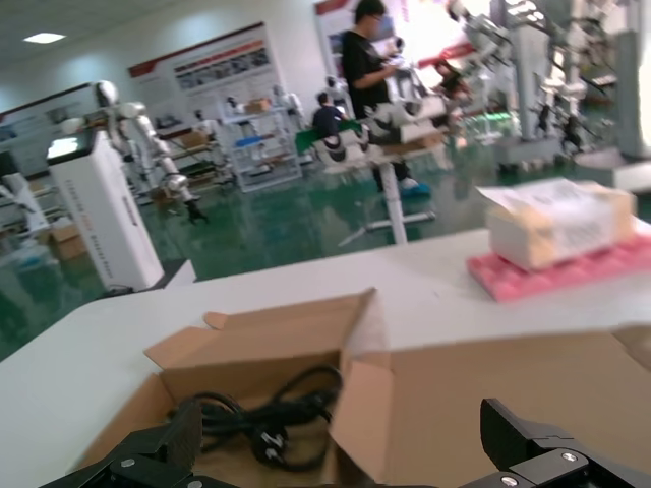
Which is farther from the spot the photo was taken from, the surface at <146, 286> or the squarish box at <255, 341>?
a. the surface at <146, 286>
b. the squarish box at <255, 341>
a

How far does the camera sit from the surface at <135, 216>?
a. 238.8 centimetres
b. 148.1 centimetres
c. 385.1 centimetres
a

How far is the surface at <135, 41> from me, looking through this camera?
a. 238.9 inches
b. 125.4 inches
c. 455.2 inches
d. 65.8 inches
a

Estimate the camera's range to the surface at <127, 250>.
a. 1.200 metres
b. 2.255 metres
b

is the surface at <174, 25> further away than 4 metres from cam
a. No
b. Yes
b

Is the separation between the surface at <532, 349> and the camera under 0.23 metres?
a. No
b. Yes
a

